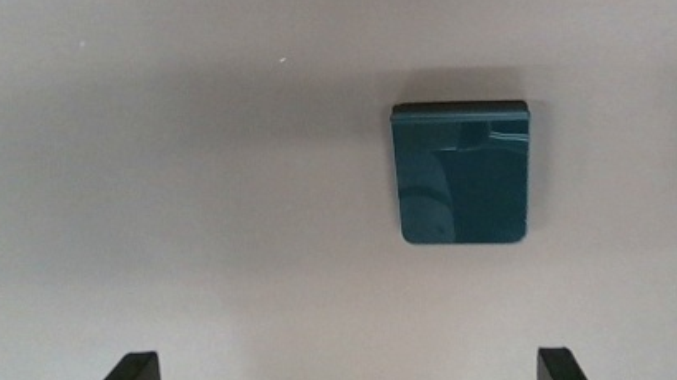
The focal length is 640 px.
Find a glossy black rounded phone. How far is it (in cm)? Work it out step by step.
Pixel: (463, 172)
Opposite edges: (395, 172), (527, 172)
Size in pixels = 527 - 395 = 132 px
Physical size: about 6.9 cm
Distance from the camera = focal length * physical size / size in pixels = 640 * 6.9 / 132 = 33.5 cm
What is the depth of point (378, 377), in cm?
44.3
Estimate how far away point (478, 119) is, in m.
0.322
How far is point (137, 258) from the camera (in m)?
0.411
